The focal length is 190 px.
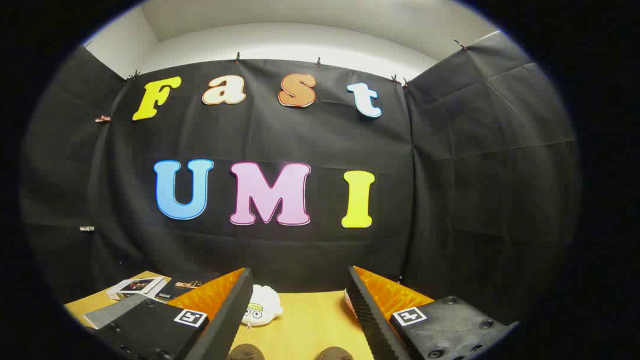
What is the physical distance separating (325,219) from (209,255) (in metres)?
0.591

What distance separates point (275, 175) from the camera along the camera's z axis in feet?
2.816

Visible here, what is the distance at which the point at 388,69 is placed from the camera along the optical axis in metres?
1.256

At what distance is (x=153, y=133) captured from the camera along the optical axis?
2.388ft

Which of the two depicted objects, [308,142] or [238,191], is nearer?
[238,191]

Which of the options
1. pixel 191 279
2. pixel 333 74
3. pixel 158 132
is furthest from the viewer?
pixel 333 74

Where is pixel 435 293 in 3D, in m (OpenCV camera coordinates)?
(0.609, 0.638, 0.687)

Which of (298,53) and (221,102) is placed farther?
(298,53)

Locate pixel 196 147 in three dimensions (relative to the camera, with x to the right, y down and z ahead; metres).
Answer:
(-0.584, -0.187, 0.788)

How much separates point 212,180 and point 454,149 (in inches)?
46.88

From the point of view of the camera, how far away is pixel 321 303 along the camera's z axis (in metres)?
0.583

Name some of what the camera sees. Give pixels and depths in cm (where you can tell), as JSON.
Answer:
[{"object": "white plaster wall", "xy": [286, 41]}, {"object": "black cloth booth wall", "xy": [452, 166], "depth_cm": 81.7}, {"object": "pale wooden tabletop", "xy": [298, 332], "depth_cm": 40.1}]

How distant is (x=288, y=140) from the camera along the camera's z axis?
89.6 cm

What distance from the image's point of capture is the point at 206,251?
73.1 centimetres

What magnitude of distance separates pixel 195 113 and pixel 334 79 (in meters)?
0.820

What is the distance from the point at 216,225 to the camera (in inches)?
30.00

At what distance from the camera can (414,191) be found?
104.0cm

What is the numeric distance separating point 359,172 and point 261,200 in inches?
19.51
